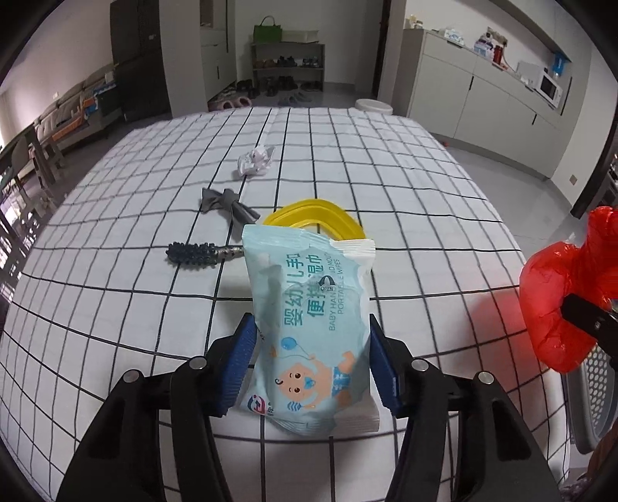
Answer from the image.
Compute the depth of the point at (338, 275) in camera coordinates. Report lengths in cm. 10.6
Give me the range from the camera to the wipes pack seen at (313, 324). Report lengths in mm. 98
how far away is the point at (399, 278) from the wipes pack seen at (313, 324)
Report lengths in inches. 4.1
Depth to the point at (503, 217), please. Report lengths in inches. 38.1
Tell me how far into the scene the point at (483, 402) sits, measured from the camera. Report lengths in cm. 4.9
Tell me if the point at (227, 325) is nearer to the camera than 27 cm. yes
